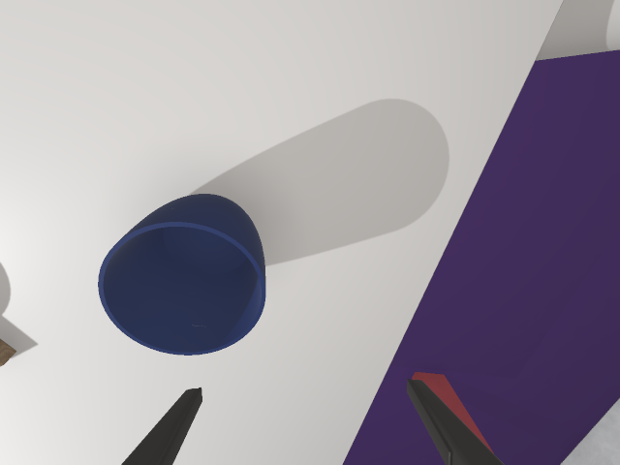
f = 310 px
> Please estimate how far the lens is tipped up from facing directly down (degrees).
Roughly 25°.
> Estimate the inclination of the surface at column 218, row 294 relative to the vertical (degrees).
Roughly 9°.
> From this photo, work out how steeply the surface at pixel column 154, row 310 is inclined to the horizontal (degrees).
Roughly 87°.
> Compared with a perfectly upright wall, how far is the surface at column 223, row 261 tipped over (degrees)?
Roughly 90°.
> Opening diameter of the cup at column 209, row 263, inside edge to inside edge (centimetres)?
Roughly 7.3 centimeters.
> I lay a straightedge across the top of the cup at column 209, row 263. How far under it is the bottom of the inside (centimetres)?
Roughly 6.6 centimeters.
